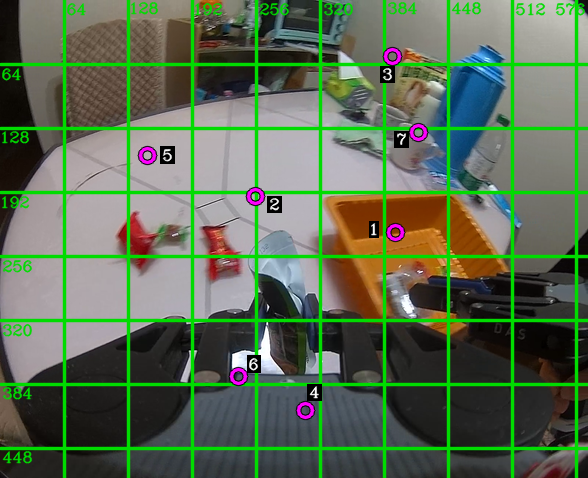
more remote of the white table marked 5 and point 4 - The white table marked 5.
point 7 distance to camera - 548 mm.
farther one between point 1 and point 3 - Point 3.
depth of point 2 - 418 mm.
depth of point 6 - 61 mm.
